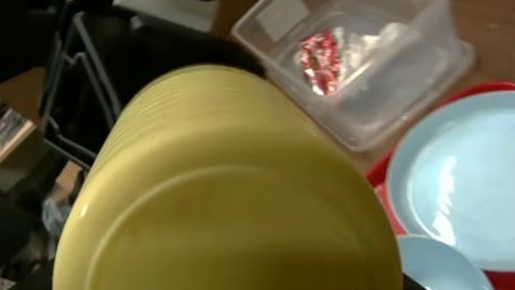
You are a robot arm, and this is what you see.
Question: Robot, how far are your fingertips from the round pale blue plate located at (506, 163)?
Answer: 39.0 cm

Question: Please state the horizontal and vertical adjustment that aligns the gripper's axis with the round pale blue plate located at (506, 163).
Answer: 26.8 cm right; 12.1 cm down

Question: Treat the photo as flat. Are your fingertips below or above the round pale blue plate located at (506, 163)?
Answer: below

